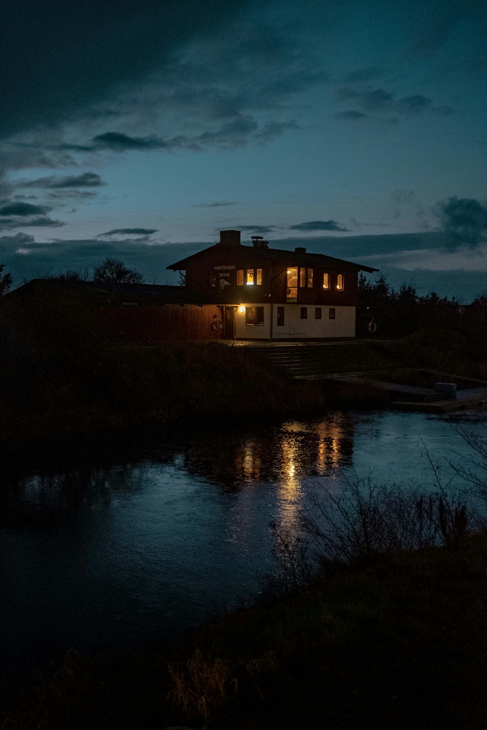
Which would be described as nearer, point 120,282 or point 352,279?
point 120,282

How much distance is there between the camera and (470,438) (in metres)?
20.9

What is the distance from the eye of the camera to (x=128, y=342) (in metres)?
31.2

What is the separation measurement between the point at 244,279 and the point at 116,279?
21.1 metres

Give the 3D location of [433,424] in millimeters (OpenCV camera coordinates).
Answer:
(7422, 2309, 24812)

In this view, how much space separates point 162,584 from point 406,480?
8325 millimetres

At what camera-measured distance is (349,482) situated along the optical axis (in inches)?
610

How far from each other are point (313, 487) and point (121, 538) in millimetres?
5275

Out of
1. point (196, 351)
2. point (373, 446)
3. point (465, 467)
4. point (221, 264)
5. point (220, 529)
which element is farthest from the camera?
point (221, 264)

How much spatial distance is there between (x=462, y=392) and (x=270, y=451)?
18.0 m

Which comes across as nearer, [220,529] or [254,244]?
[220,529]

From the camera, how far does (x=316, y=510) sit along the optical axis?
42.1 feet

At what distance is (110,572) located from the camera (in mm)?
9727

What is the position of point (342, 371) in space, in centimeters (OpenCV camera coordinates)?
(568, 35, 3644)

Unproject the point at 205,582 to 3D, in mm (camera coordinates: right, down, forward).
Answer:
(-549, 3164, 9250)

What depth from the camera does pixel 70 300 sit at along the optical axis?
24.5 m

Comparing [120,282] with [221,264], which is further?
[221,264]

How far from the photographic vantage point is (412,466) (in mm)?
17250

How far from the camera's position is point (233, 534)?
1148cm

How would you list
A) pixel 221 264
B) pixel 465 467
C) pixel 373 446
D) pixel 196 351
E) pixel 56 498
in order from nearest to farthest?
1. pixel 56 498
2. pixel 465 467
3. pixel 373 446
4. pixel 196 351
5. pixel 221 264

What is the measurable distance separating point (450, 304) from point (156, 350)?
117 feet

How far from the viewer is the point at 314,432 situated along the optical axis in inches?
905

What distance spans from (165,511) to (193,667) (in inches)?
322
